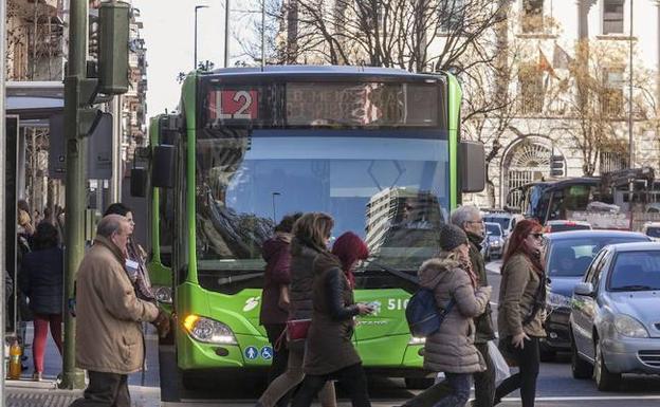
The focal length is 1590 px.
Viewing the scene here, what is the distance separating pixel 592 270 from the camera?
1672 cm

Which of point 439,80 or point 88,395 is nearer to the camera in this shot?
point 88,395

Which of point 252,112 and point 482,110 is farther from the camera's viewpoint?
point 482,110

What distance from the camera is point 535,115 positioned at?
77688 millimetres

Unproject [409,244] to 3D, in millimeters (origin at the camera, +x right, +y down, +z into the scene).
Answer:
(723, 373, 14406)

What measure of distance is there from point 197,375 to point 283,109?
260 centimetres

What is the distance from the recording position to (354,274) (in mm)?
14250

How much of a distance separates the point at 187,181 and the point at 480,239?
3.85 meters

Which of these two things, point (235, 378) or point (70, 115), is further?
point (235, 378)

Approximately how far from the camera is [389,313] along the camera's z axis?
46.8 ft

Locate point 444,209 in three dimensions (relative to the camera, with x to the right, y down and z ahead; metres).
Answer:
(1.04, 0.06, 14.48)

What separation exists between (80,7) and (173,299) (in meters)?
3.00

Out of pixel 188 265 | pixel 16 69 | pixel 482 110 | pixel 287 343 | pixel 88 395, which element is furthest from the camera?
pixel 482 110

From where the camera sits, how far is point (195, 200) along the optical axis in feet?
47.5

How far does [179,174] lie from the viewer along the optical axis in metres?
14.9

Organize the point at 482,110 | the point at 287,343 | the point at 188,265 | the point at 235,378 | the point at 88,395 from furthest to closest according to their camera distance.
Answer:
the point at 482,110 → the point at 235,378 → the point at 188,265 → the point at 287,343 → the point at 88,395

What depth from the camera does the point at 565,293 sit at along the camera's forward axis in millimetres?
18672

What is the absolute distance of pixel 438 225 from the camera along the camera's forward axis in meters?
14.5

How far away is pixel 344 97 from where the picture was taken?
48.4 feet

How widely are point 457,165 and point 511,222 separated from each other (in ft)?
157

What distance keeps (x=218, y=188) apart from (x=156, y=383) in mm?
3172

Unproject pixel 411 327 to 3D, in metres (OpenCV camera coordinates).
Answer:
(0.53, 0.80, 10.29)

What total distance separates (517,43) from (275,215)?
5843cm
